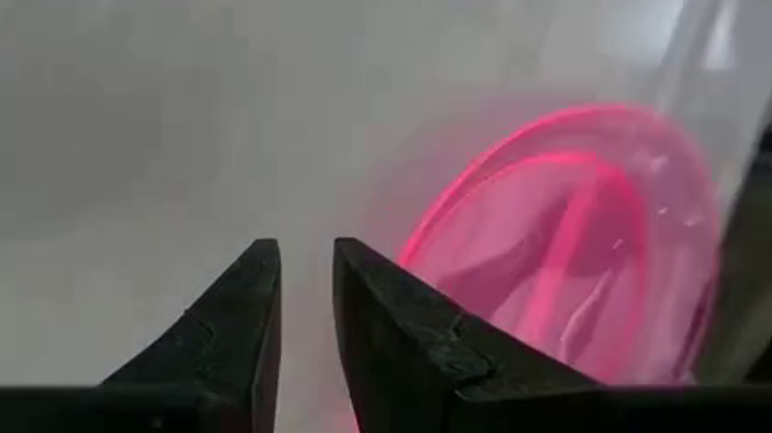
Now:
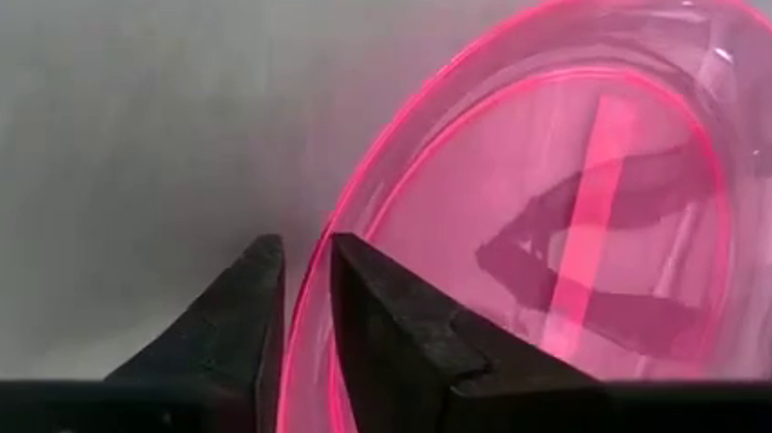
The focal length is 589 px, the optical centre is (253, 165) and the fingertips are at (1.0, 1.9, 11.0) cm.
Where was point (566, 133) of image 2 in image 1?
[547, 198]
